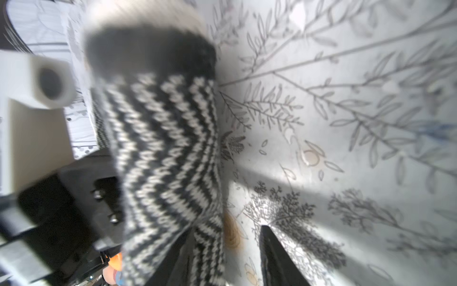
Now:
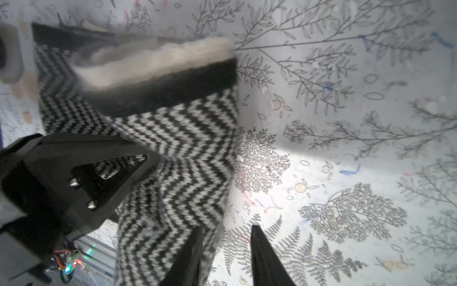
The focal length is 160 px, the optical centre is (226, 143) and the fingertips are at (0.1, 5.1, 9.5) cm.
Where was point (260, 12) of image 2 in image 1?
[272, 17]
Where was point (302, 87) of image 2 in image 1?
[361, 131]
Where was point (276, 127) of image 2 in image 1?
[314, 193]
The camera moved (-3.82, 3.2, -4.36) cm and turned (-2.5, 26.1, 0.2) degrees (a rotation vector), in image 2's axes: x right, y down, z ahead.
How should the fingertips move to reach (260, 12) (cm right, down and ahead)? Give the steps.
Match in image 1: (272, 17)
Lens distortion: small
With the camera's turn undone = (272, 17) rotated by (2.5, -26.1, -0.2) degrees = (197, 9)
Shift in x = 197 - 260 = -63 px
Pixels from centre = 197 - 226 = -29 px
Depth = (focal length · move right - pixels from centre · move ahead) / shift = (160 · (-3.82) - (-29) · (-4.36)) / (-63) = (-611.2 - 126.44) / (-63) = -737.64 / (-63) = 11.7 cm
Right of the camera ≈ 2.5 cm
Down from the camera ≈ -8.9 cm
From the fingertips = (right, down, depth) - fingertips = (2.5, -8.9, 11.7) - (0.1, 5.1, 9.5) = (2.4, -14.0, 2.2) cm
Between the fingers? no
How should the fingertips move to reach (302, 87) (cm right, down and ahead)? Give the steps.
Match in image 1: (361, 131)
Lens distortion: small, but non-square pixels can throw off triangulation
Depth by eye ≈ 12.1 cm
Right of the camera ≈ 5.8 cm
Down from the camera ≈ -3.9 cm
From the fingertips = (right, down, depth) - fingertips = (5.8, -3.9, 12.1) - (0.1, 5.1, 9.5) = (5.7, -9.0, 2.6) cm
Between the fingers? no
